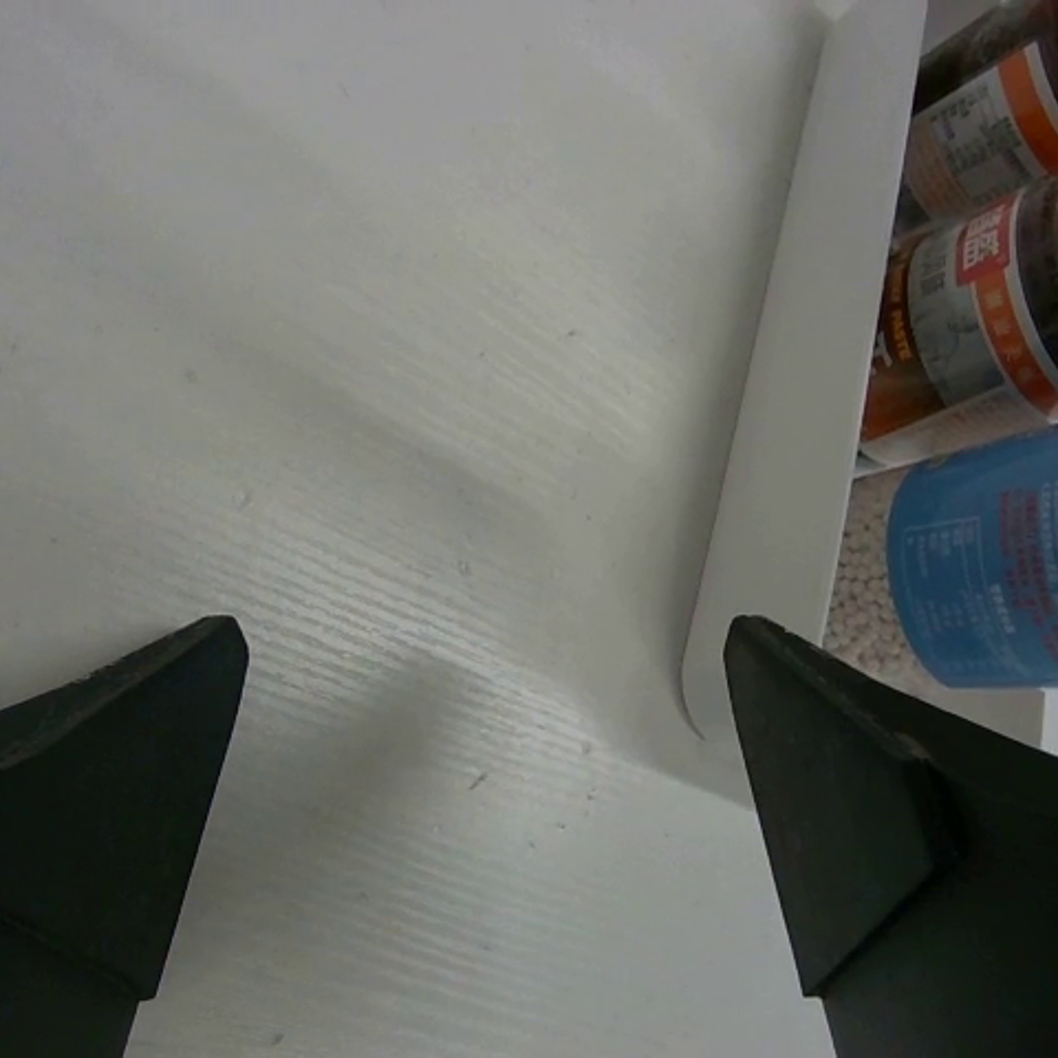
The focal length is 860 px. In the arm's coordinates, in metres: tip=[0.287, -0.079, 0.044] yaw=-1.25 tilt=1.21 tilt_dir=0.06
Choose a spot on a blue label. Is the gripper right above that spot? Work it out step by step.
Blue label: pixel (1012, 574)
Where the gripper would land: (398, 656)
Gap right in the image ≈ 0.104 m
Gap up in the image ≈ 0.015 m
Image right, in the arm's axes = (cos(yaw), sin(yaw)) = (cos(-1.25), sin(-1.25)) = (0.315, -0.949)
Image up, in the arm's axes = (-sin(yaw), cos(yaw)) = (0.949, 0.315)
Move = gap right * image right + gap up * image up = 0.104 * (0.315, -0.949) + 0.015 * (0.949, 0.315) = (0.047, -0.094) m
New position = tip + move = (0.287, -0.079) + (0.047, -0.094) = (0.334, -0.173) m
Distance to move = sqrt(0.047^2 + (-0.094)^2) = 0.105 m
Lined up (within 0.02 m)? 0.105 >= 0.02, so no
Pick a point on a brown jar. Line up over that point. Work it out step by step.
Brown jar: pixel (1041, 82)
Where the gripper would land: (398, 656)
Gap right in the image ≈ 0.149 m
Gap up in the image ≈ 0.155 m
Image right, in the arm's axes = (cos(yaw), sin(yaw)) = (cos(-1.25), sin(-1.25)) = (0.315, -0.949)
Image up, in the arm's axes = (-sin(yaw), cos(yaw)) = (0.949, 0.315)
Move = gap right * image right + gap up * image up = 0.149 * (0.315, -0.949) + 0.155 * (0.949, 0.315) = (0.194, -0.093) m
New position = tip + move = (0.287, -0.079) + (0.194, -0.093) = (0.481, -0.172) m
Distance to move = sqrt(0.194^2 + (-0.093)^2) = 0.215 m
Lined up already (within 0.02 m)? 0.215 >= 0.02, so no
